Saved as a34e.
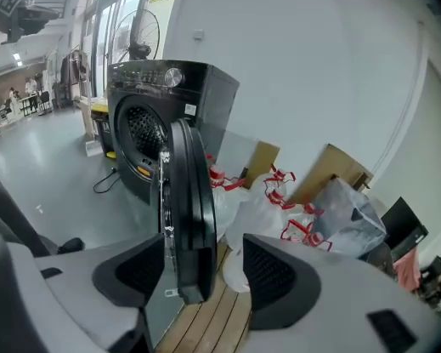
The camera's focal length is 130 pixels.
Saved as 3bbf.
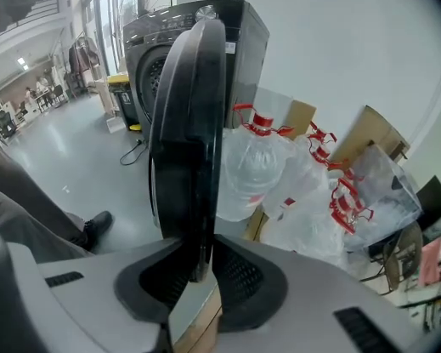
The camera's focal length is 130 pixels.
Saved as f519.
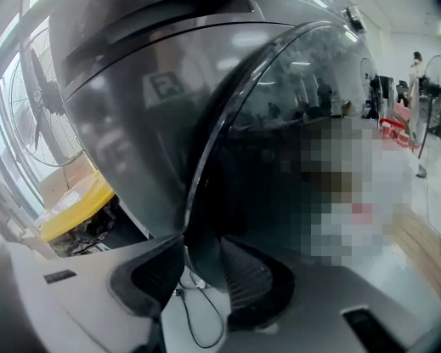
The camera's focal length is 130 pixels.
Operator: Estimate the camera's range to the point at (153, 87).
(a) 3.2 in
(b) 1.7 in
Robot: (a) 3.2 in
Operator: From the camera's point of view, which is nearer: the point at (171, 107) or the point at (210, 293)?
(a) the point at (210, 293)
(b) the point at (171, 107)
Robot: (b) the point at (171, 107)
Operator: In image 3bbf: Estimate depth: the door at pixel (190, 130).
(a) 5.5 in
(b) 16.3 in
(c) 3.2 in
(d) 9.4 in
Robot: (c) 3.2 in
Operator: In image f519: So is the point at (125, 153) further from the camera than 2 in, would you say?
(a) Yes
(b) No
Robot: (a) Yes
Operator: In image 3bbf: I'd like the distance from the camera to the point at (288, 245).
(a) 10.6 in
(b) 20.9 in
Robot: (b) 20.9 in
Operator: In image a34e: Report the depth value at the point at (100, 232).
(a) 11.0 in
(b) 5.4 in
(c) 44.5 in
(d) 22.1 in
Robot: (d) 22.1 in
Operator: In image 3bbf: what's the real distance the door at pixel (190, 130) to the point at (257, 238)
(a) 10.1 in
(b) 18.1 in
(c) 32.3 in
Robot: (c) 32.3 in
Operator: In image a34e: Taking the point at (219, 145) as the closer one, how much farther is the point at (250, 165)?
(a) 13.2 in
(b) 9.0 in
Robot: (a) 13.2 in
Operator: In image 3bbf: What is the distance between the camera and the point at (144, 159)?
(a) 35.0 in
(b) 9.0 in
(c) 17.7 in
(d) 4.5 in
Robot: (a) 35.0 in
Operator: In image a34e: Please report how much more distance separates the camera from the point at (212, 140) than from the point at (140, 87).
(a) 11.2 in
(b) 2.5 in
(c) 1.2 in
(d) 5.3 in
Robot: (a) 11.2 in
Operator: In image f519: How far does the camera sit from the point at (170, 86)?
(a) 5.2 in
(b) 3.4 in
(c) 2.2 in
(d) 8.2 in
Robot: (b) 3.4 in
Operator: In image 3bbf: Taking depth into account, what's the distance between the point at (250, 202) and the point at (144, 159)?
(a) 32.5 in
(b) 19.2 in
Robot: (a) 32.5 in
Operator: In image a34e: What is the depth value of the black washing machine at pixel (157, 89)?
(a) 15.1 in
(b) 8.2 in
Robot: (a) 15.1 in
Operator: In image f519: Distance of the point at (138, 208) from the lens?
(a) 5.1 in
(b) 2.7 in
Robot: (a) 5.1 in
